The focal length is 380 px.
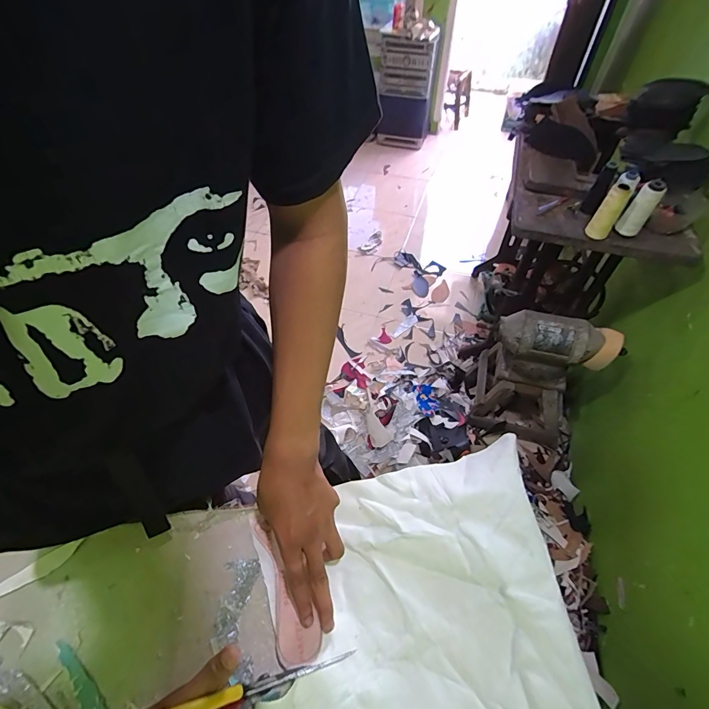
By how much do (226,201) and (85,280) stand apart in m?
0.09

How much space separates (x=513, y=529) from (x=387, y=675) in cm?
21.3

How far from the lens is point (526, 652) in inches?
15.33

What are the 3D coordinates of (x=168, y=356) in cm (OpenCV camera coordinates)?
(-14.7, 0.2, 29.8)

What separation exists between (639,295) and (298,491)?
117.0cm

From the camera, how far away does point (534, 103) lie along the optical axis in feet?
3.31

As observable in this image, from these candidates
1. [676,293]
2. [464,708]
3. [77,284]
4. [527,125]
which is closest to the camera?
[77,284]

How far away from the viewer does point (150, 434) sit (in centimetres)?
33.6

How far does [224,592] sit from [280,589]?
6.6 cm

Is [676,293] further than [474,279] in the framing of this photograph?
No

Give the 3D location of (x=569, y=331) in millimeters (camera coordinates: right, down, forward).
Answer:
(540, -58, 947)

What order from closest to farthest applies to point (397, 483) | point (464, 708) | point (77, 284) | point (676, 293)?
point (77, 284), point (464, 708), point (397, 483), point (676, 293)

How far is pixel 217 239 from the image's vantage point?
254 millimetres

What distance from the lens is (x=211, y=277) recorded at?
0.886 feet

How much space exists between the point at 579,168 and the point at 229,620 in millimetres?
1153

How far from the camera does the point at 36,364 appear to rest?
0.23 metres

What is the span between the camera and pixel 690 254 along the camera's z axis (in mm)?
795

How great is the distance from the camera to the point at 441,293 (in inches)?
72.38

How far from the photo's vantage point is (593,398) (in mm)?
1223

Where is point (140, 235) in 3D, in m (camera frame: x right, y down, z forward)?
(-0.125, -0.070, 0.221)

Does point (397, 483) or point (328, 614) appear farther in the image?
point (397, 483)

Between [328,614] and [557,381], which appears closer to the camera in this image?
[328,614]

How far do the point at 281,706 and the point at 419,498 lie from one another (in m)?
0.25
